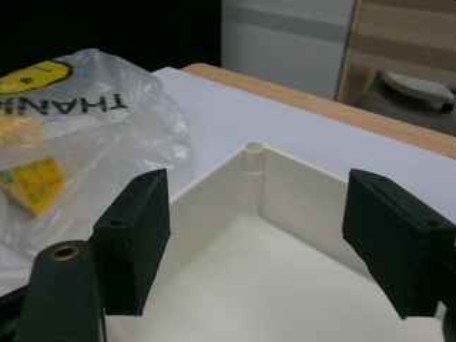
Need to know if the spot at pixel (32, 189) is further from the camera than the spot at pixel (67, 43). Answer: No.
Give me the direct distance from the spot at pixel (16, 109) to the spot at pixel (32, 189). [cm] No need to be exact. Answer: 8
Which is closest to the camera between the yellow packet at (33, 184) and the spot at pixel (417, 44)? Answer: yellow packet at (33, 184)
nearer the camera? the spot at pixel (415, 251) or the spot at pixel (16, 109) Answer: spot at pixel (415, 251)
